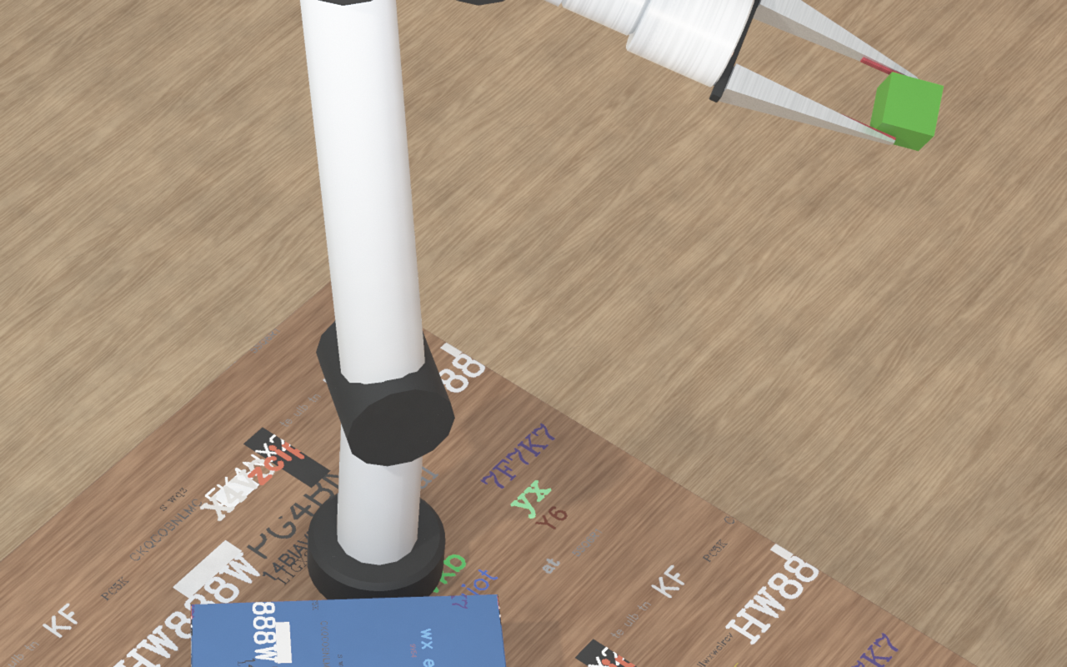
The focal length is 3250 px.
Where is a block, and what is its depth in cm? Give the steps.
Pixel: (907, 110)
Endpoints: (896, 144), (914, 78)
Apparent span = √((914 − 896)² + (144 − 78)²) = 68 px
Actual span ≈ 4.4 cm
Distance = focal length × actual span / apparent span = 3250 × 4.4 / 68 = 210.3 cm
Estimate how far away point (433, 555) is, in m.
2.228
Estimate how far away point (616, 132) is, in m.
3.537
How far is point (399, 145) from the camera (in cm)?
194.2
